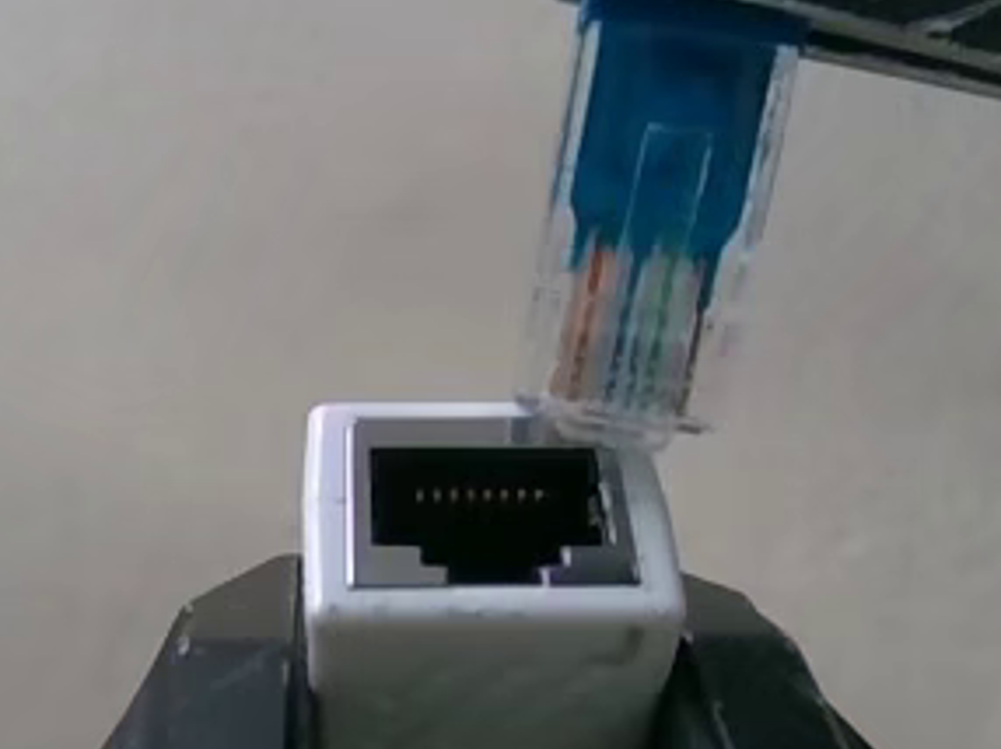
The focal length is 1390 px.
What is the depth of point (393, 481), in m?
0.08
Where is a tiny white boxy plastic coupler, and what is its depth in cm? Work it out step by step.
Position in the image: (484, 666)
Endpoints: (309, 673), (670, 673)
Apparent size = 670 - 309 = 361 px
Actual size: about 2.0 cm
Distance from the camera = focal length * actual size / apparent size = 1390 * 2.0 / 361 = 7.7 cm
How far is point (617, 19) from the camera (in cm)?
6.9
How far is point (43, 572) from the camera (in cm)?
11.9
